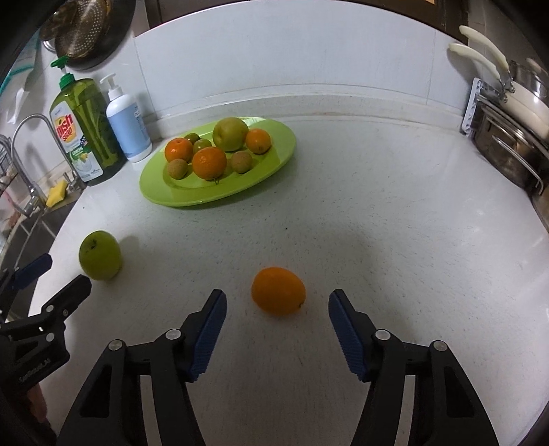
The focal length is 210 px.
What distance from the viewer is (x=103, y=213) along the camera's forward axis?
240 mm

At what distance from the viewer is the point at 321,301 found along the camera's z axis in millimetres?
145

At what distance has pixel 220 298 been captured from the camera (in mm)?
105

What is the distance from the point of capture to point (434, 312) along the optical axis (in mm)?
125

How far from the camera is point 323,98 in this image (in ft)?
1.073

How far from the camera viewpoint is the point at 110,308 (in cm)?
14.8

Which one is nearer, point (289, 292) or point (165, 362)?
point (165, 362)

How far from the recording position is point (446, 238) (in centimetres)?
16.5

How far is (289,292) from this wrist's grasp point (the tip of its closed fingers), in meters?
0.007

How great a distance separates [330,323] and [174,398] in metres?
0.115

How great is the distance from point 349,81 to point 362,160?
205mm

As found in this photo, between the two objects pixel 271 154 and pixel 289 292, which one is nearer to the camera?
pixel 289 292

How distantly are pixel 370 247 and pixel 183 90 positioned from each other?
413 millimetres

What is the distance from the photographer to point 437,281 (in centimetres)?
14.0

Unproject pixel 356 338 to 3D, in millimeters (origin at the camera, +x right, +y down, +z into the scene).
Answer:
(32, 41, 73)

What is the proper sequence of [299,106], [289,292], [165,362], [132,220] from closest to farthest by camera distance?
1. [165,362]
2. [289,292]
3. [132,220]
4. [299,106]

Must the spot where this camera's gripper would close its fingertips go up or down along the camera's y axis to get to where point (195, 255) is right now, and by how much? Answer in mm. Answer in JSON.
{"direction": "up", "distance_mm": 19}

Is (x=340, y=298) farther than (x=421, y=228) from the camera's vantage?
No

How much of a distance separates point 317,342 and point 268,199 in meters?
0.144

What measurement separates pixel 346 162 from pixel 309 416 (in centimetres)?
26.5

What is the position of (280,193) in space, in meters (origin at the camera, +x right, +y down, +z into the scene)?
(0.003, -0.044, 0.219)

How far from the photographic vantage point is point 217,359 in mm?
124

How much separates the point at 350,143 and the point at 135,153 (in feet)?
1.226

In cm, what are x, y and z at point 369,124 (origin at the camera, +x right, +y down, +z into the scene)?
(17.0, -20.5, 32.4)

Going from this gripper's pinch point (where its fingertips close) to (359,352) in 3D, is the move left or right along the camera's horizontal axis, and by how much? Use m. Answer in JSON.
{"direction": "right", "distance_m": 0.030}

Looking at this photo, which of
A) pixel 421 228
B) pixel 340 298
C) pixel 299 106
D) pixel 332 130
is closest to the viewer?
pixel 340 298

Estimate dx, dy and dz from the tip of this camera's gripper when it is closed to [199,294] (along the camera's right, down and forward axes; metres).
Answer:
(-0.063, 0.010, 0.027)
